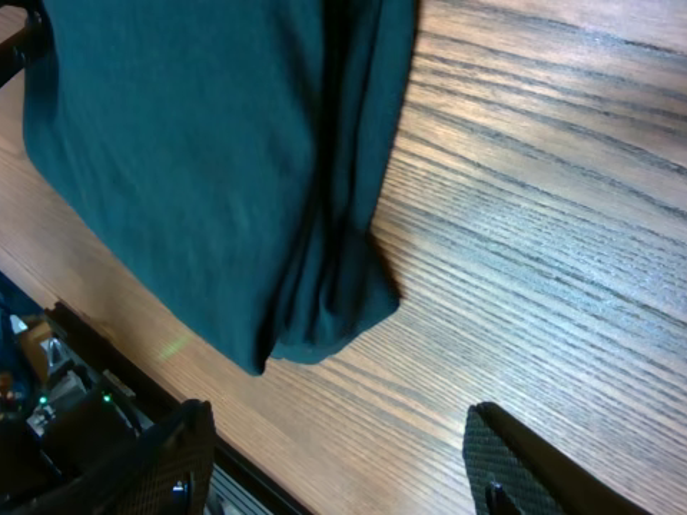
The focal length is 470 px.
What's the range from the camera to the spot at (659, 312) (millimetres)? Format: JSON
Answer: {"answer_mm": 129}
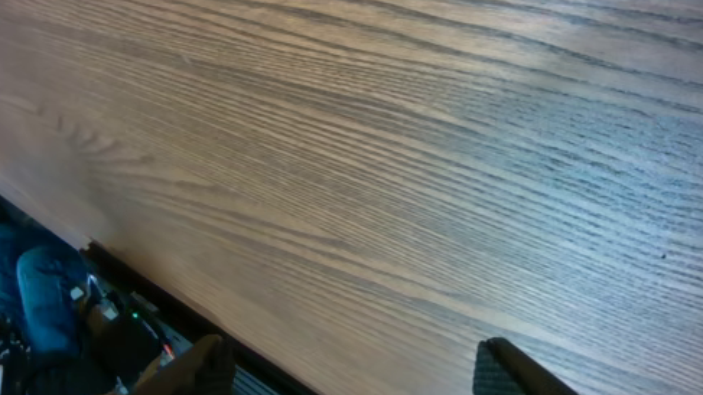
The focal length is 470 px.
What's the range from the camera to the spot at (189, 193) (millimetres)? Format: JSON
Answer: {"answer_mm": 347}
